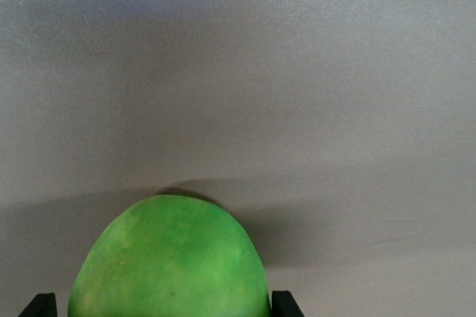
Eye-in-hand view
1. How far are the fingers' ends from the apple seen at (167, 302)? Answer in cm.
4.9
